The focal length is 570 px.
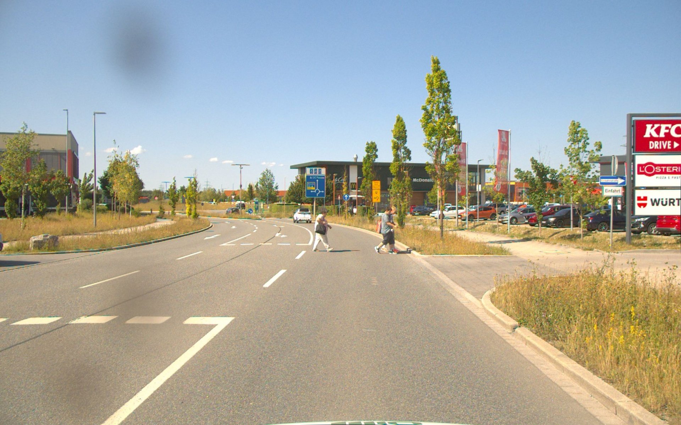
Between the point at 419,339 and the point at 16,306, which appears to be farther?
the point at 16,306

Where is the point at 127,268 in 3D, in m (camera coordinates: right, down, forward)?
(-5.63, 1.46, 14.73)

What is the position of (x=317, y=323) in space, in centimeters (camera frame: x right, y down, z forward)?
(-38, 144, 757)

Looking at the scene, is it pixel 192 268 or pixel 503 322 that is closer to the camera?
pixel 503 322

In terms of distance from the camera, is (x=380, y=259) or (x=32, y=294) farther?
(x=380, y=259)

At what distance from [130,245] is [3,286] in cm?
1196

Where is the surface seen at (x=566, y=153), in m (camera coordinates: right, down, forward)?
(11.39, -2.74, 29.60)

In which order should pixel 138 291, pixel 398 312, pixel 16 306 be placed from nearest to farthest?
pixel 398 312 < pixel 16 306 < pixel 138 291

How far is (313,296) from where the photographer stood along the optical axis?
989 centimetres

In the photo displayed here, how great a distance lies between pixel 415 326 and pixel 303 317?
5.28 feet

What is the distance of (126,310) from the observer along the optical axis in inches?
332

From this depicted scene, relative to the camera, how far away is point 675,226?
95.9 ft

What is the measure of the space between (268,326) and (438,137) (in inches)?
632

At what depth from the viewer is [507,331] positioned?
7278mm

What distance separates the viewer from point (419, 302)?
9.44 metres

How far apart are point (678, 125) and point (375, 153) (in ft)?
86.6

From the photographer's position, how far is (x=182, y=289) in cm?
1057

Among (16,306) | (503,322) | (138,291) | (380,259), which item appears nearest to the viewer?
(503,322)

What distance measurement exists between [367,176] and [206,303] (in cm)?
3561

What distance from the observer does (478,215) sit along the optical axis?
56.9 metres

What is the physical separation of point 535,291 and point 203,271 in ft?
27.1

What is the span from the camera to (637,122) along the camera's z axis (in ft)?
65.3

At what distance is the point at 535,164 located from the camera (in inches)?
1340
